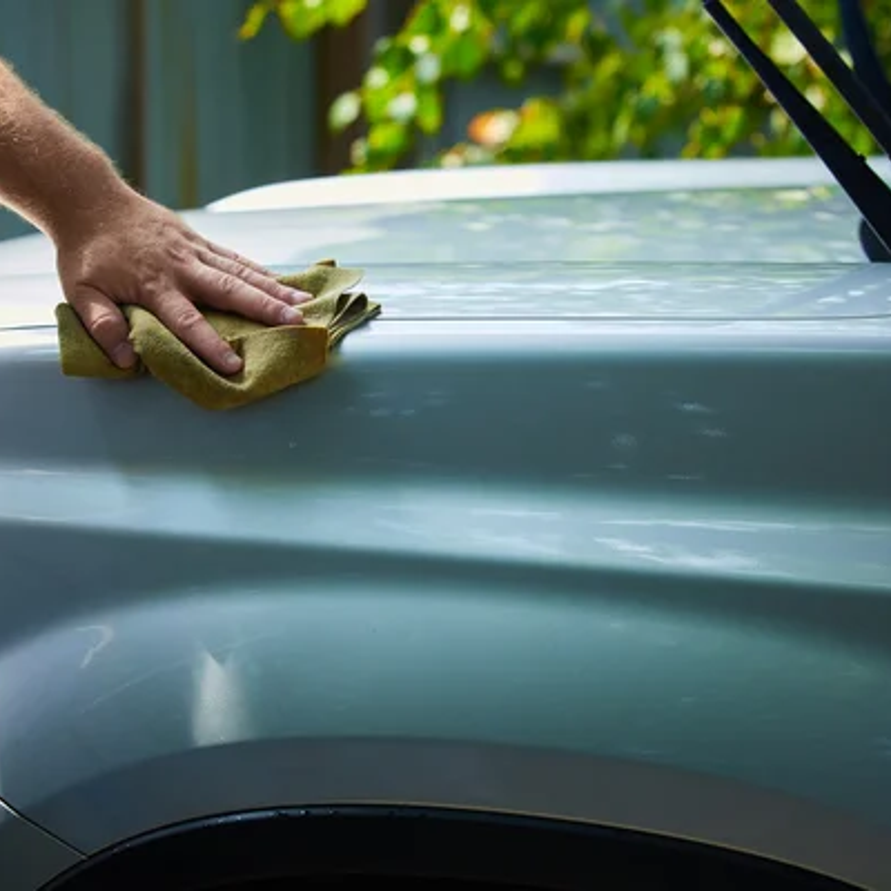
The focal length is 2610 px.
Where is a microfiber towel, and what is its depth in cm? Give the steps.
Pixel: (243, 335)
Endpoints: (63, 370), (379, 310)
Size in pixels = √((379 - 63)² + (370 - 310)²) = 322 px
Actual size ≈ 20.9 cm
Distance = focal length × actual size / size in pixels = 2610 × 20.9 / 322 = 169.4 cm
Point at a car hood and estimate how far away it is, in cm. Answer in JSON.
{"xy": [504, 257], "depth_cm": 198.5}
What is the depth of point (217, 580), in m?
1.642
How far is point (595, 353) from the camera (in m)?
1.633
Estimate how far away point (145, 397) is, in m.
1.692
